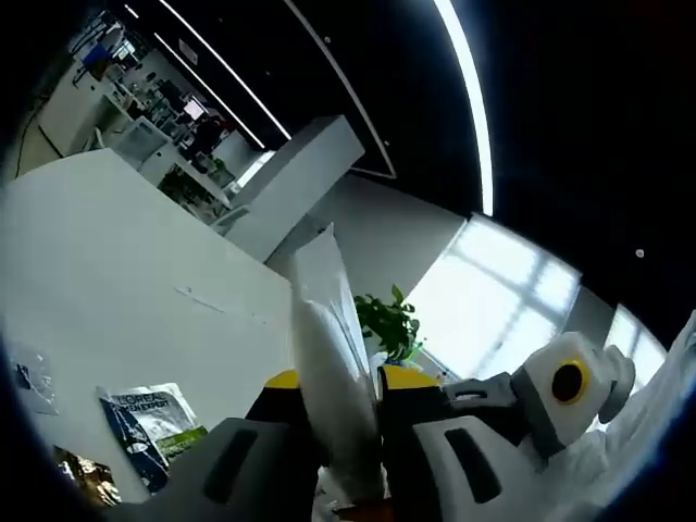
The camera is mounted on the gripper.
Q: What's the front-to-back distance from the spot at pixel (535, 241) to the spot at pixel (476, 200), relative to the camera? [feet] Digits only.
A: 1.5
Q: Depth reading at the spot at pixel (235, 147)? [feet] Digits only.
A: 14.3
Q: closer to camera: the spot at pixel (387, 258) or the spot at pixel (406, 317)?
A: spot at pixel (406, 317)
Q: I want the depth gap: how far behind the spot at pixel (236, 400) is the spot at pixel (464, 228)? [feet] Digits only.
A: 7.9
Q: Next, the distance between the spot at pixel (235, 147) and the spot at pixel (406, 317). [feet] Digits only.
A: 17.5
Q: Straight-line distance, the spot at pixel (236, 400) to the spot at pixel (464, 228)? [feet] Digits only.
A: 9.7
